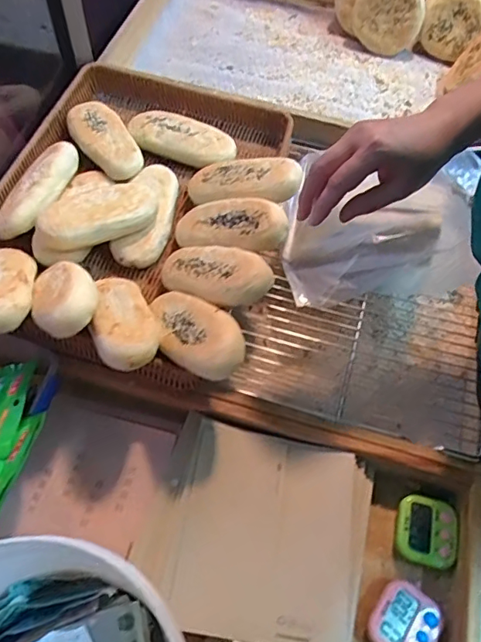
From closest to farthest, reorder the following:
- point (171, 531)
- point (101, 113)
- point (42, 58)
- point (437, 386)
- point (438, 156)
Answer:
point (438, 156)
point (171, 531)
point (437, 386)
point (101, 113)
point (42, 58)

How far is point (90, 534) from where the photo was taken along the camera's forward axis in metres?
0.498

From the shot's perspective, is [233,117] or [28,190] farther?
[233,117]

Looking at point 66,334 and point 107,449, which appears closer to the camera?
point 66,334

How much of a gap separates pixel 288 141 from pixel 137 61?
1.051ft

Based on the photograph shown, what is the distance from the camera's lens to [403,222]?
553 millimetres

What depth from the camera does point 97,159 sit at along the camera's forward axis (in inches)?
25.78

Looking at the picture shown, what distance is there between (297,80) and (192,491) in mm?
697

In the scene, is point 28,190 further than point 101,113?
No

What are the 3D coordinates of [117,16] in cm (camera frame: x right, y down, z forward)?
(-23.5, -58.2, 98.5)

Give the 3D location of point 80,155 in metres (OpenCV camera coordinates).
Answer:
(-0.201, -0.208, 0.648)

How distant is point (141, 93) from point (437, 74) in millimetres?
531

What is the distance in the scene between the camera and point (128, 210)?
0.585m

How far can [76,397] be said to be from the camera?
556mm

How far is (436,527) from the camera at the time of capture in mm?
522

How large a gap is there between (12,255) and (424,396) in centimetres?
49.5

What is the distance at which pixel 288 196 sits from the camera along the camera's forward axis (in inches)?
23.52

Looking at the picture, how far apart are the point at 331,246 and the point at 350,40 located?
565 millimetres

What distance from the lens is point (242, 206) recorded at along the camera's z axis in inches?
22.63

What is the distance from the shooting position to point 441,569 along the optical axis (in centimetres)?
51.7

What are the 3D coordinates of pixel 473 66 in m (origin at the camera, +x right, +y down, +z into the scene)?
(0.376, -0.410, 0.830)

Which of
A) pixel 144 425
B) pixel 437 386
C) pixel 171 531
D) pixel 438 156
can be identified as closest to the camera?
pixel 438 156

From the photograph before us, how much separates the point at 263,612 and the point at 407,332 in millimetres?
355
